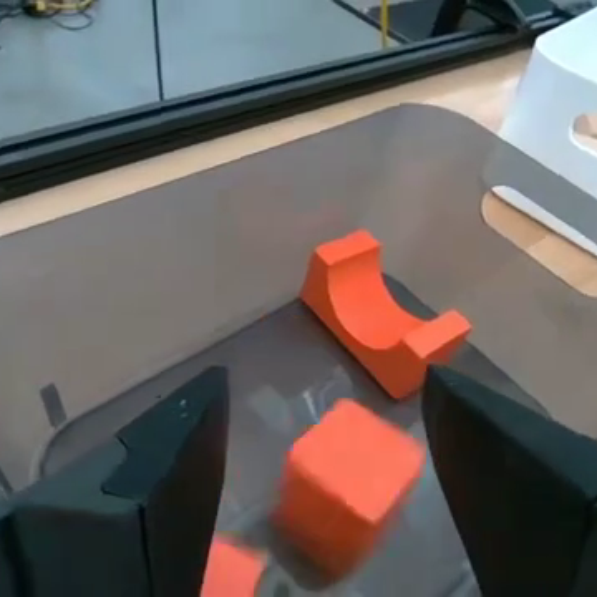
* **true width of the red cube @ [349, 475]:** 3.1 centimeters.
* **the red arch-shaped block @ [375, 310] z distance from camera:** 21.5 centimeters.
